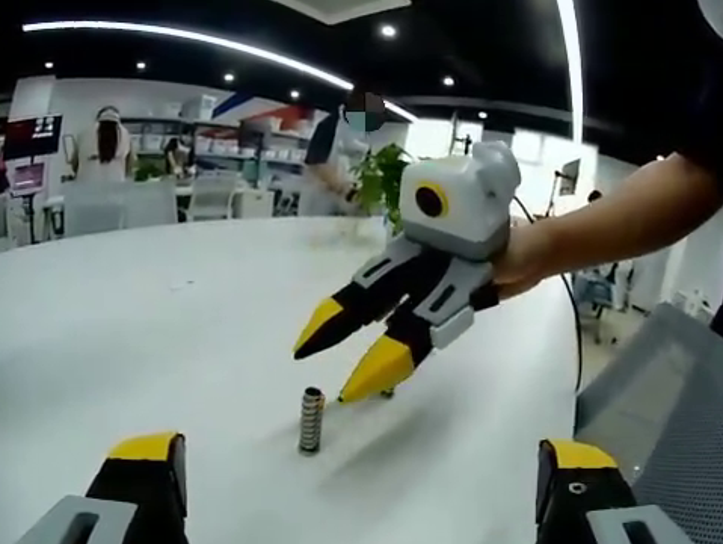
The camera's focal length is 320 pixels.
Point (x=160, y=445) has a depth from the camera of 3 inches.
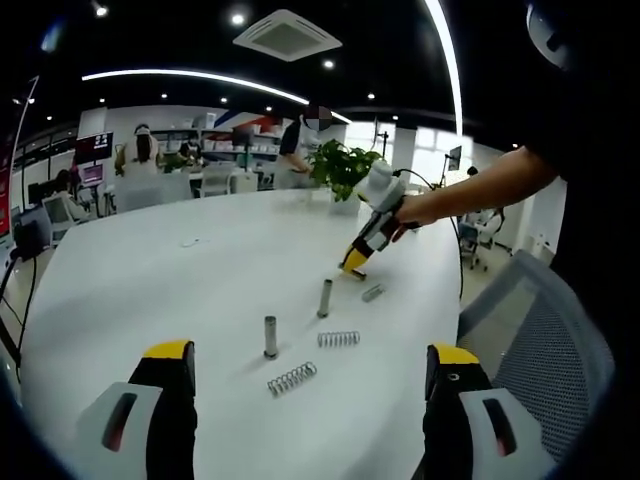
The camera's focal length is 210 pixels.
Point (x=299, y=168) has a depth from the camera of 62 inches.
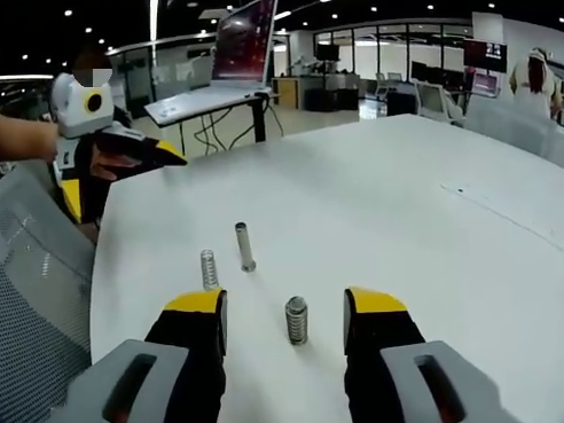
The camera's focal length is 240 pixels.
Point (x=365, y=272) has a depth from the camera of 10 inches.
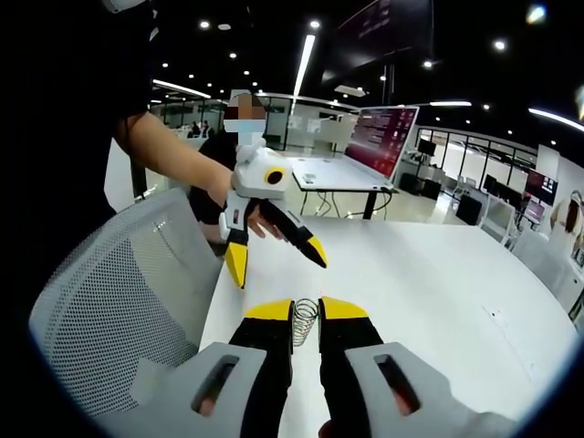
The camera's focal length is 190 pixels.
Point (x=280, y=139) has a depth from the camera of 215 inches.
